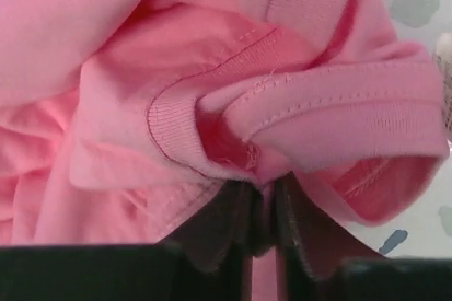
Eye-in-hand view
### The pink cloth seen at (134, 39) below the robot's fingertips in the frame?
no

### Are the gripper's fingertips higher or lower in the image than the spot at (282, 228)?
higher

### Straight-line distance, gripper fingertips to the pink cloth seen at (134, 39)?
64 mm

